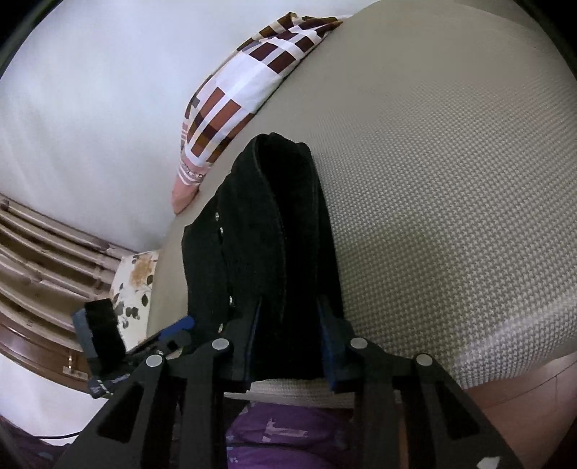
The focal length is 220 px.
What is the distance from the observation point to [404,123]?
0.134 meters

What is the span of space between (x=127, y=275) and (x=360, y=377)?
3.701 ft

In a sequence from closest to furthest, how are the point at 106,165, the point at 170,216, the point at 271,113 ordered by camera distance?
1. the point at 271,113
2. the point at 106,165
3. the point at 170,216

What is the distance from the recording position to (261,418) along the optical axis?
17.0 cm

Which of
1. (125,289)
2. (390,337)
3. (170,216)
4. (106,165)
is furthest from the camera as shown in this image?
(170,216)

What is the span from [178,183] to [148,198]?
0.436m

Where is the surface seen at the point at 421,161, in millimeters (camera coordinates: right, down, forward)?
(87, -54, 118)

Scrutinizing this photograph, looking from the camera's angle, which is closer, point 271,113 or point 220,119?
point 271,113

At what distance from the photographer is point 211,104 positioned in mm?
414

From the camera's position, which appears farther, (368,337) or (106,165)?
(106,165)

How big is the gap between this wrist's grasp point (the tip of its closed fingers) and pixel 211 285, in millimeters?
101

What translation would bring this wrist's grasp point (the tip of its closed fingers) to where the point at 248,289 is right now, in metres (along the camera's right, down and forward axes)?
(-0.024, -0.010, 0.002)

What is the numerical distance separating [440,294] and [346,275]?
0.208 ft

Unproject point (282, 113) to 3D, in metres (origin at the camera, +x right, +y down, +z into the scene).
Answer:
(-0.007, -0.213, 0.314)

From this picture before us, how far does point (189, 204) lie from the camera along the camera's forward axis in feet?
2.091

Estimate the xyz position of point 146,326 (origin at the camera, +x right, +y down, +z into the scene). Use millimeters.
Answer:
(-559, 322, 712)

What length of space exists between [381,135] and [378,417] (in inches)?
7.02

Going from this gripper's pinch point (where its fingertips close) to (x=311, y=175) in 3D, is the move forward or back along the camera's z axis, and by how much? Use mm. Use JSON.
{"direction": "forward", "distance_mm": 30}

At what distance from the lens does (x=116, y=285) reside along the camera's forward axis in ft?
2.769

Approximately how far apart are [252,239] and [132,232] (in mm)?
1238

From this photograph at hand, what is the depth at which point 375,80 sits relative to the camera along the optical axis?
0.563 ft

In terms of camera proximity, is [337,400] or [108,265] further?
[108,265]

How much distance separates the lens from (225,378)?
0.065 m

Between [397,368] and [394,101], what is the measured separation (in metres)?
0.195

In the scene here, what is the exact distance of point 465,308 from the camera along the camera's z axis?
3.03 inches

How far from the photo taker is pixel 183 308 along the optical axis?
391 mm

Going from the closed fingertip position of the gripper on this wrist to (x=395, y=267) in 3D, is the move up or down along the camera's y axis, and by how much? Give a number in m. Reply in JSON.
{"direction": "up", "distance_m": 0.024}
